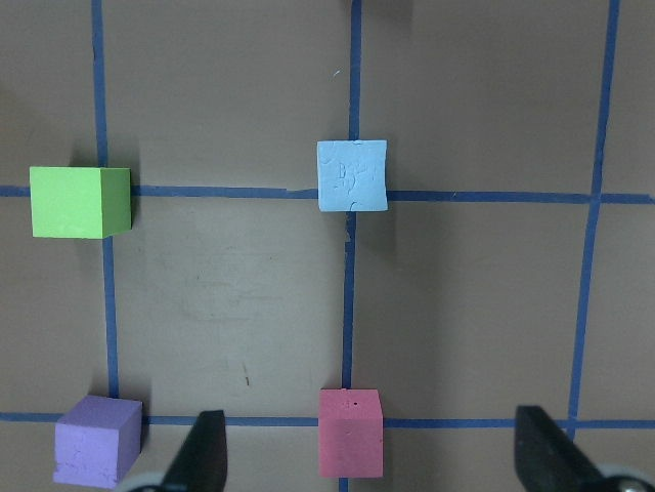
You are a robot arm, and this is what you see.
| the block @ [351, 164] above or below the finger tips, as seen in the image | above |
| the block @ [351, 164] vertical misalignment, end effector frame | up by 10.0 centimetres |
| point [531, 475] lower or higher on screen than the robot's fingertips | lower |
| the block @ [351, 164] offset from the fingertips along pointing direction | 24.6 centimetres |
